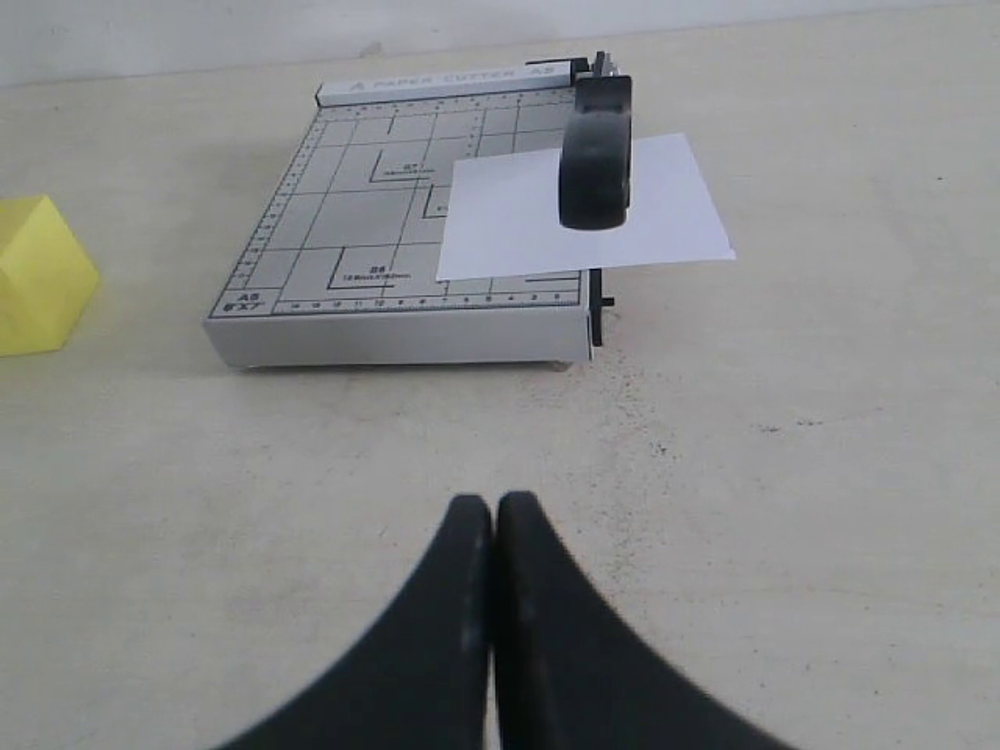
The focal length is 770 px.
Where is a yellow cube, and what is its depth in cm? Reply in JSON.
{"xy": [50, 277], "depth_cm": 41.2}
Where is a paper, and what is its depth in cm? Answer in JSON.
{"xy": [505, 230], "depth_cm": 37.3}
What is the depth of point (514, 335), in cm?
33.9
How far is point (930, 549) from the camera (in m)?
0.27
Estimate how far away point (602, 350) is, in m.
0.36
